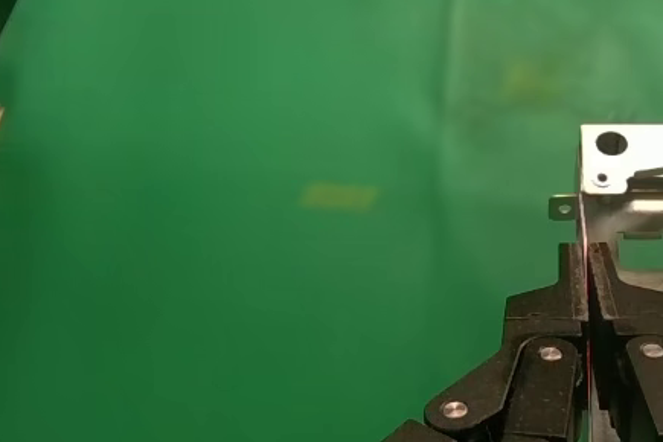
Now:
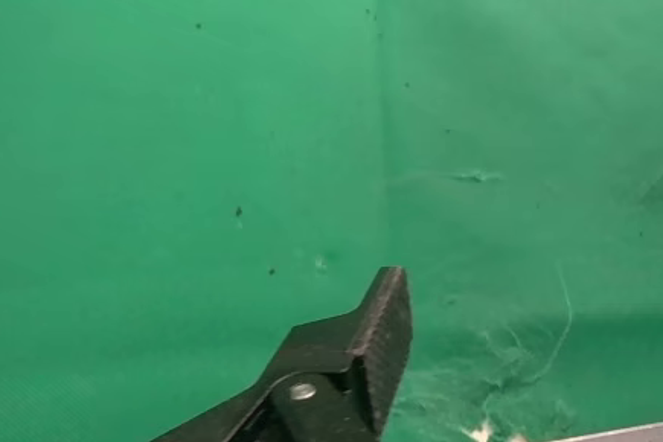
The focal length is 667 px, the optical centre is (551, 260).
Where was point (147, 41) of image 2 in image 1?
[250, 281]
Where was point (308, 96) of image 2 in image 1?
[360, 337]
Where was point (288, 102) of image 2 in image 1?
[346, 340]
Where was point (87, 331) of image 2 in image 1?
out of view
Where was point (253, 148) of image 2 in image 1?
[318, 374]
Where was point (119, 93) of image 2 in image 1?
[227, 321]
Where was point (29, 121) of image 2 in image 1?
[162, 336]
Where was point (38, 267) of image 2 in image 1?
out of view
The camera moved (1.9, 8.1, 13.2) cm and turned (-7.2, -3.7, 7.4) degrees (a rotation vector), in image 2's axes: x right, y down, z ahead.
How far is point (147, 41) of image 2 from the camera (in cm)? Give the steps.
In image 1: (250, 281)
Lens distortion: small
Without the rotation = (250, 281) rotated by (7.2, 3.7, -7.4) degrees = (300, 233)
Disparity in y = 233 - 41 = 192 px
Pixels from centre = 233 - 260 = -27 px
Depth = (focal length * move down - pixels from centre * move ahead) / disparity = (667 * 8.1 - (-27) * 13.2) / 192 = (5402.7 - (-356.4)) / 192 = 5759.1 / 192 = 30.0 cm
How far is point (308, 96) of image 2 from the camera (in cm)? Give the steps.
In image 1: (360, 337)
Lens distortion: small
Without the rotation = (360, 337) rotated by (7.2, 3.7, -7.4) degrees = (413, 273)
Disparity in y = 273 - 96 = 177 px
Pixels from centre = 273 - 260 = 13 px
Depth = (focal length * move down - pixels from centre * move ahead) / disparity = (667 * 8.1 - 13 * 13.2) / 177 = (5402.7 - 171.6) / 177 = 5231.1 / 177 = 29.6 cm
